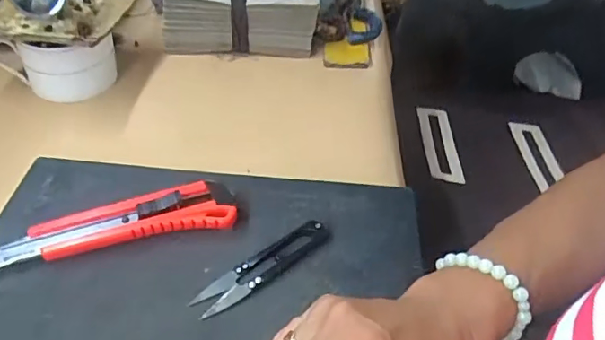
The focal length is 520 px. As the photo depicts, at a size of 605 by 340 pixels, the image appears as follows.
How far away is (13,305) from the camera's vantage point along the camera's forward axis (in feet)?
1.003

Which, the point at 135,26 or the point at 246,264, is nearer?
the point at 246,264

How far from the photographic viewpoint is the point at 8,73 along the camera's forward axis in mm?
470

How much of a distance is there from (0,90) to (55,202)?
175 mm

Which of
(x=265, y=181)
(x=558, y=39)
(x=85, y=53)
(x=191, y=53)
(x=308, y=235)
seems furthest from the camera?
(x=558, y=39)

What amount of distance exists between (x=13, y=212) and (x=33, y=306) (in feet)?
0.272

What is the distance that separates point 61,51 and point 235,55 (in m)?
0.179

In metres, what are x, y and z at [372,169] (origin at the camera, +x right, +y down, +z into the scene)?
(0.080, -0.001, 0.615)

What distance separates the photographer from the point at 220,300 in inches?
12.47

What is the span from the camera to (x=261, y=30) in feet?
1.782

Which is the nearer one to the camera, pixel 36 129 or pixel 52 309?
pixel 52 309

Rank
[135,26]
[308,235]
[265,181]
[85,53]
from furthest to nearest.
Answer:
[135,26] → [85,53] → [265,181] → [308,235]

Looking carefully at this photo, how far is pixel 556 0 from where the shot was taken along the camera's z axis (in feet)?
2.772

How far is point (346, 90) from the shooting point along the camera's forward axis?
1.836 ft

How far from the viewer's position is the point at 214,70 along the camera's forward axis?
541 mm

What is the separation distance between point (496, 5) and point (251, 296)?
2.378 feet

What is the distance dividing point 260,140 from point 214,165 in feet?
0.203

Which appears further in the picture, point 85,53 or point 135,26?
point 135,26

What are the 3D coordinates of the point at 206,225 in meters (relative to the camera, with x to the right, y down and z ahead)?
(-0.065, 0.037, 0.345)

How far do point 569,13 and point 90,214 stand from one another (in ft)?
2.726

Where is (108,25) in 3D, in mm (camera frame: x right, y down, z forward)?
(-182, -135, 474)

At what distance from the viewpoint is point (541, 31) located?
35.02 inches

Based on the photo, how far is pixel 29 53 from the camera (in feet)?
1.461
